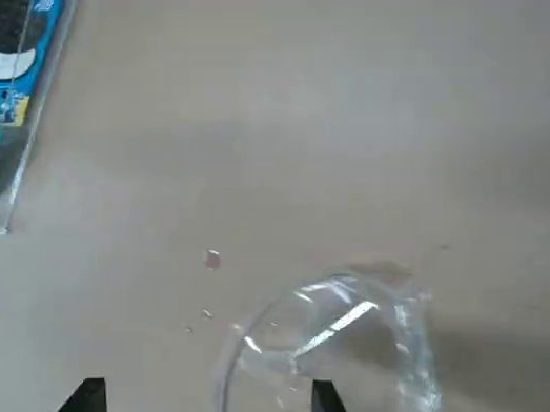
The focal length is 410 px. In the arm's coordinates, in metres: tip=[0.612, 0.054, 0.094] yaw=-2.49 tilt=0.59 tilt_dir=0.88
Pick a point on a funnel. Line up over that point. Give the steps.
Funnel: at (329, 352)
Spot straight below the gripper: (314, 310)
Gap right in the picture ~ 0.010 m
Gap up in the picture ~ -0.024 m
Picture right, in the arm's axes = (cos(yaw), sin(yaw)) = (cos(-2.49), sin(-2.49)) = (-0.795, -0.606)
Picture up, in the arm's axes = (-sin(yaw), cos(yaw)) = (0.606, -0.795)
Move = gap right * picture right + gap up * picture up = 0.010 * (-0.795, -0.606) + (-0.024) * (0.606, -0.795) = (-0.022, 0.013) m
New position = tip + move = (0.612, 0.054) + (-0.022, 0.013) = (0.590, 0.067) m
Length of the move = sqrt((-0.022)**2 + 0.013**2) = 0.026 m
Already lined up (within 0.02 m)? 0.026 >= 0.02, so no
